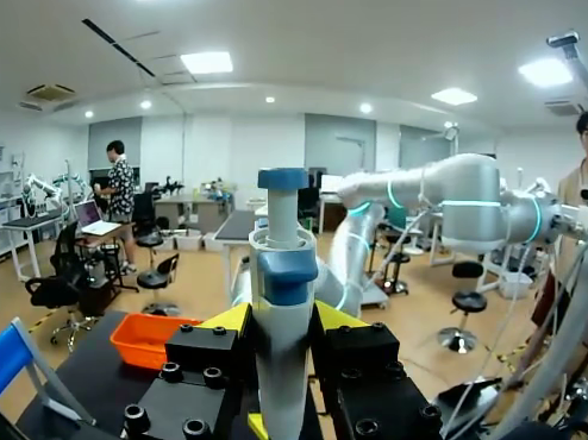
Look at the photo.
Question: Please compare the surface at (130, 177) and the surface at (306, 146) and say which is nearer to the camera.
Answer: The surface at (130, 177)

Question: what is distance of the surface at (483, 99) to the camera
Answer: 2.95 m

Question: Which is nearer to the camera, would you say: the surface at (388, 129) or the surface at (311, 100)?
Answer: The surface at (311, 100)

